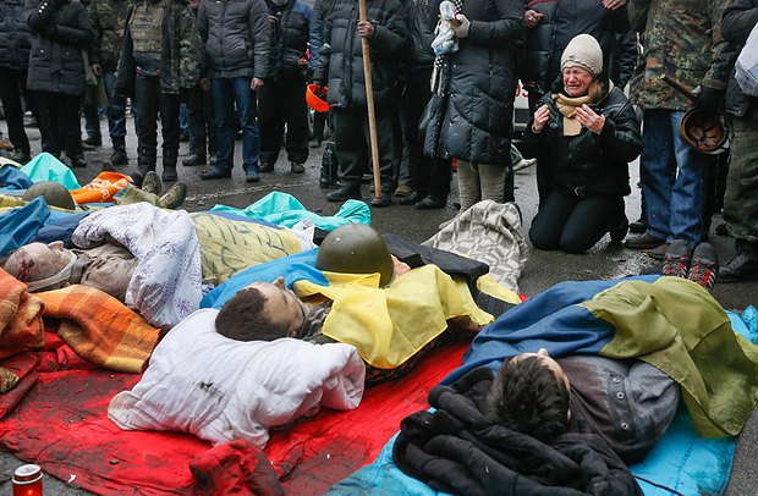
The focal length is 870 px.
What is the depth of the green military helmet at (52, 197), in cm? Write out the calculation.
Edge pixels: (23, 195), (76, 206)
Physical size: about 34.4 cm
Apparent size = sqrt((76 - 23)^2 + (206 - 195)^2) = 54 px
Depth = focal length * physical size / apparent size = 870 * 34.4 / 54 = 554.2 cm
